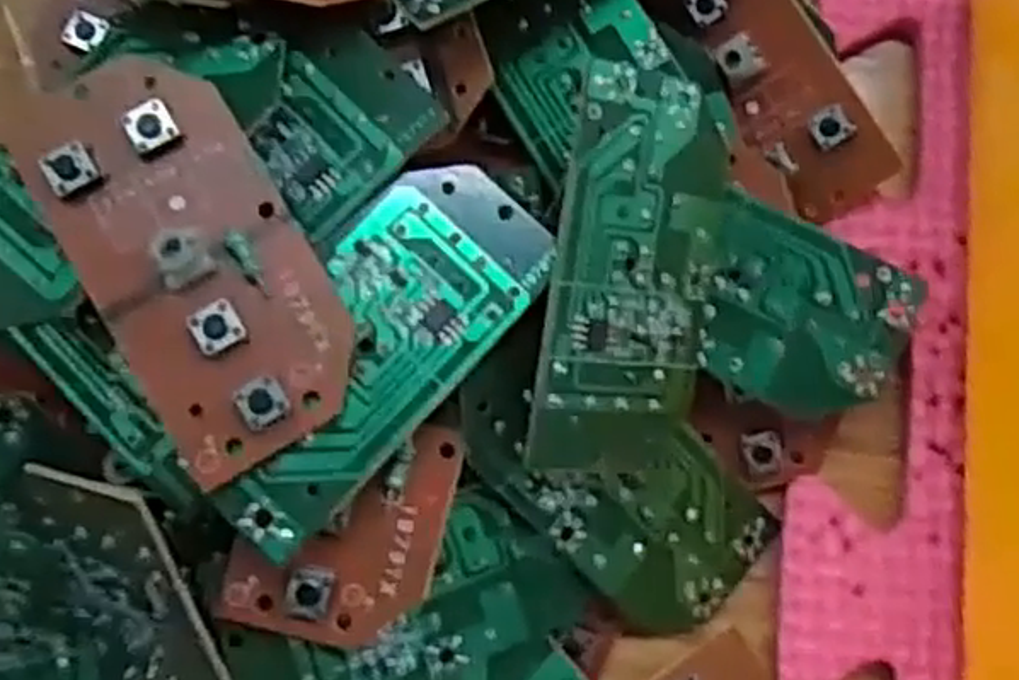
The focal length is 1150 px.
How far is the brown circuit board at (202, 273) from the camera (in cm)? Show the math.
Edge pixels: (86, 73), (300, 441)
Real span ≈ 6.0 cm
Span in pixels = √((300 - 86)² + (441 - 73)²) = 426 px
Depth = focal length · real span / span in pixels = 1150 · 6.0 / 426 = 16.2 cm
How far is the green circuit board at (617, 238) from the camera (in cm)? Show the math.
Edge pixels: (659, 67), (595, 465)
Real span ≈ 6.2 cm
Span in pixels = √((659 - 595)² + (465 - 67)²) = 403 px
Depth = focal length · real span / span in pixels = 1150 · 6.2 / 403 = 17.7 cm
